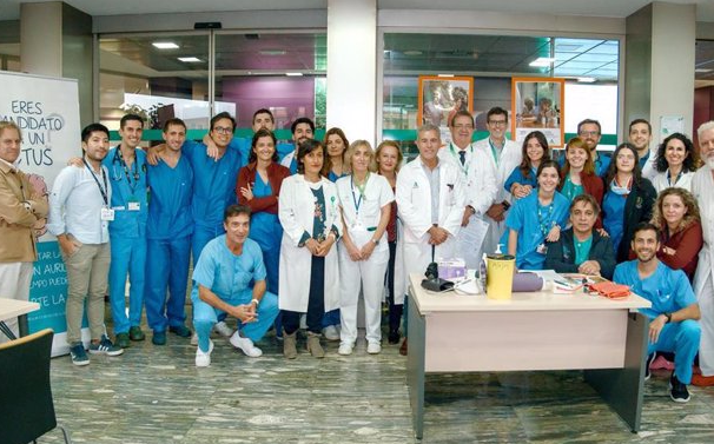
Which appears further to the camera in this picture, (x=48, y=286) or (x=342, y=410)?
(x=48, y=286)

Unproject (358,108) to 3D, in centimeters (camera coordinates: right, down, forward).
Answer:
(2, -118, 569)

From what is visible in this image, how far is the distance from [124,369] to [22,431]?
6.13 feet

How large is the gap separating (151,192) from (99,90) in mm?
3312

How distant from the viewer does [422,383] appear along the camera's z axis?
264 cm

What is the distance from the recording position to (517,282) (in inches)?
108

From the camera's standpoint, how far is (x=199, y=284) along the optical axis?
3707 mm

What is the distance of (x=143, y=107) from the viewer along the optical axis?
666 cm

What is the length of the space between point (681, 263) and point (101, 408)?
3.41 metres

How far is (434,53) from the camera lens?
6307 millimetres

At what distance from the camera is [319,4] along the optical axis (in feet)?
19.4

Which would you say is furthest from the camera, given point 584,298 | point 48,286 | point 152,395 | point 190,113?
point 190,113

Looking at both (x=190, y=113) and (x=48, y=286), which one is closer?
(x=48, y=286)

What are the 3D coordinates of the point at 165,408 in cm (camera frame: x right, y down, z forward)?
(-105, 102, 306)

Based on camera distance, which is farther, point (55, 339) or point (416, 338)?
point (55, 339)

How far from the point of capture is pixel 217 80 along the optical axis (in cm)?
656

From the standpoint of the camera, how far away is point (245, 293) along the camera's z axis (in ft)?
12.7

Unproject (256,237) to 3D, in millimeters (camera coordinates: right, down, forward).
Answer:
(-744, 113, 4090)

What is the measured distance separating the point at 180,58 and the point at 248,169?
3.34 m

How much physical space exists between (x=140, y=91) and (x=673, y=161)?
5762mm

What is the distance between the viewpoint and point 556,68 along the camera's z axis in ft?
20.8

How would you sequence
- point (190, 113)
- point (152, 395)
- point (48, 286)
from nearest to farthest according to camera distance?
point (152, 395), point (48, 286), point (190, 113)

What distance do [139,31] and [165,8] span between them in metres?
0.53
